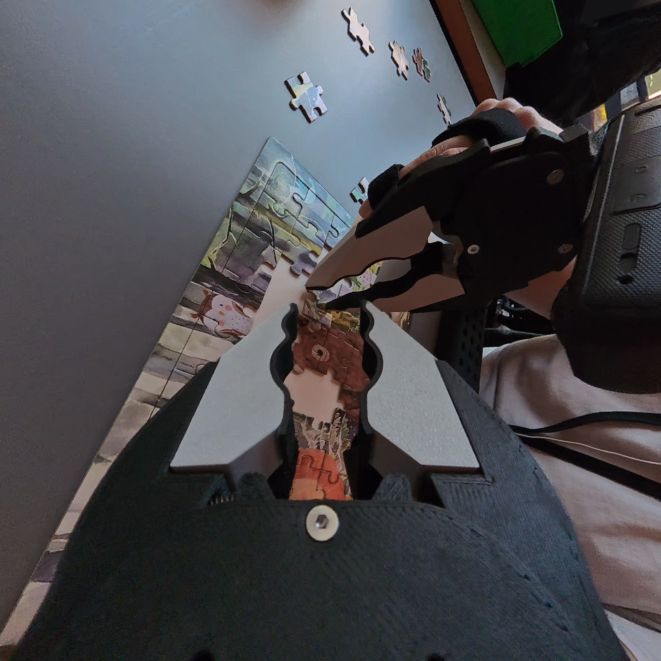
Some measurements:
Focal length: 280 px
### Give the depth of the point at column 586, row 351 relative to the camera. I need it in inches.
3.2 inches

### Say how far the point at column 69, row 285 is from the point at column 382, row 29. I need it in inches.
17.5 inches

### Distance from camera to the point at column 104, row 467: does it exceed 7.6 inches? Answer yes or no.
no

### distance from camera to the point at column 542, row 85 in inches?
29.0 inches

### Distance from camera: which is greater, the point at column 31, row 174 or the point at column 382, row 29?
the point at column 382, row 29

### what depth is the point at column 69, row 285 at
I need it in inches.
5.0 inches

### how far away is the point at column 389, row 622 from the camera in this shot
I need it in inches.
1.6 inches

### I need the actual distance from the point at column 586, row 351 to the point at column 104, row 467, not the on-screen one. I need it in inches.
7.6 inches

